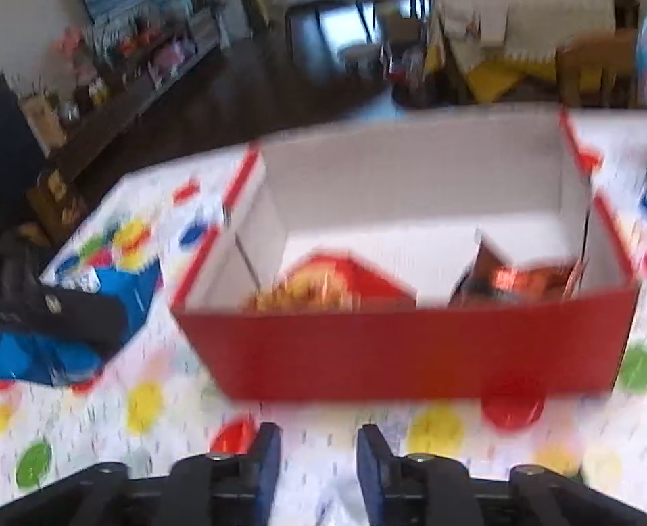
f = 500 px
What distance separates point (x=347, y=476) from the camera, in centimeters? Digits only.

29.7

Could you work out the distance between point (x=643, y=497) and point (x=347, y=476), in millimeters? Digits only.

187

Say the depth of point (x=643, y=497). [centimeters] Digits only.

22.8

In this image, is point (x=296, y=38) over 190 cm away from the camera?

Yep

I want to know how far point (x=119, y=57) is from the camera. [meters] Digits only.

3.042

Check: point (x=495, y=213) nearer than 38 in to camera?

Yep

